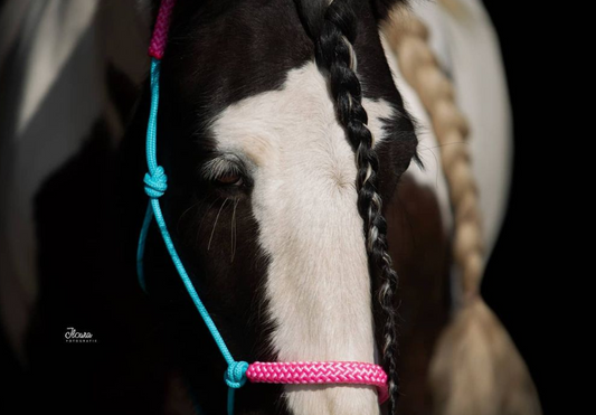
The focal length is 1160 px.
the pink braided rope seen at (320,374) est. width	2.3 cm
the pink braided rope seen at (320,374) camera depth	120.0 cm
